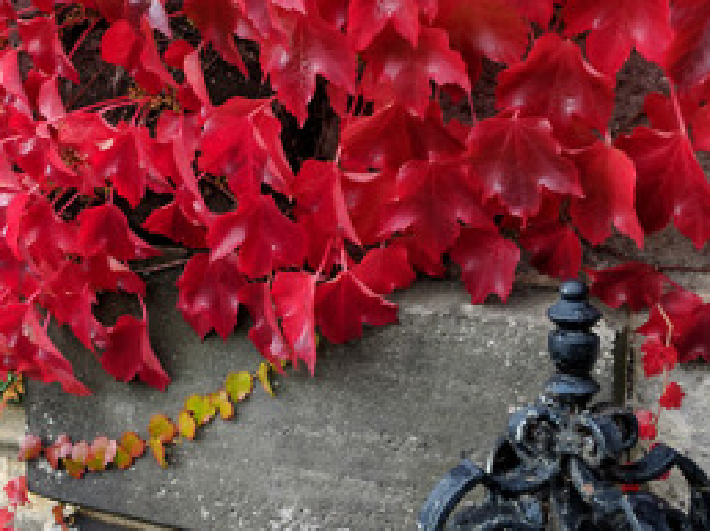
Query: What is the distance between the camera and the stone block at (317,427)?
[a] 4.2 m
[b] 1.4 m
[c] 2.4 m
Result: [b]
